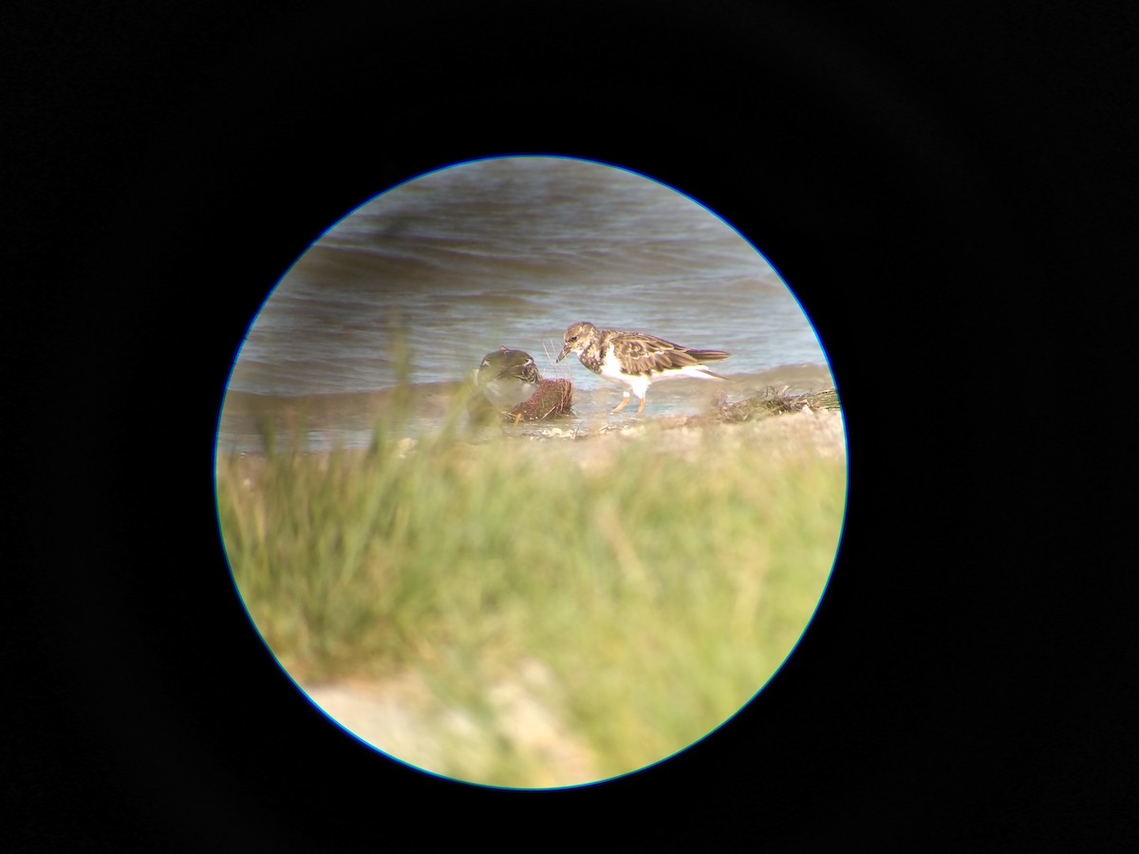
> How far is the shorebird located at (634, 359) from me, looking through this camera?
Roughly 1.41 m.
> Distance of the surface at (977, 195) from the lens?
Roughly 1.33 m.
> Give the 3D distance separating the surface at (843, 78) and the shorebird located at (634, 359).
I'd say 0.43 m.
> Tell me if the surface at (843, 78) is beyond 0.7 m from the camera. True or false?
True.
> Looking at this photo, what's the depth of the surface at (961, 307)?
Close to 1.36 m.
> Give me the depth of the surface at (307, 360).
Roughly 1.41 m.
